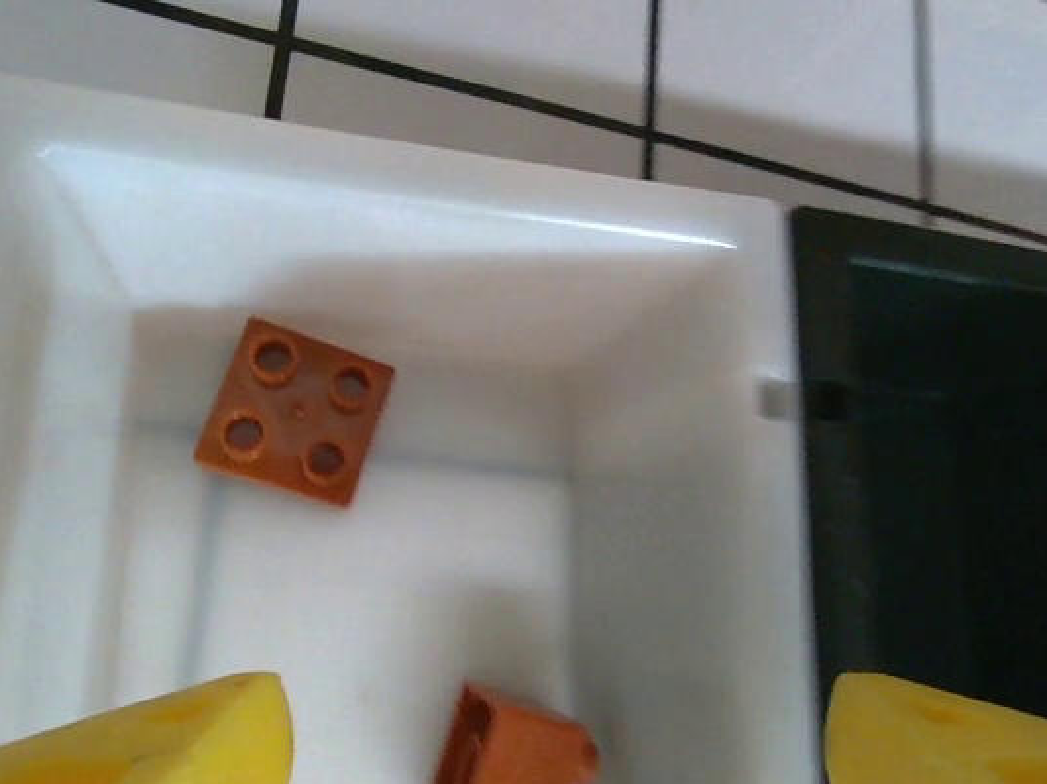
Operator: Turned upside down by a half turn, would the image show the orange-brown lego at column 297, row 405 in its left half?
Robot: No.
Operator: Turning the image 90 degrees clockwise, in which half would the orange-brown lego at column 297, row 405 land, bottom or top?
Robot: Top.
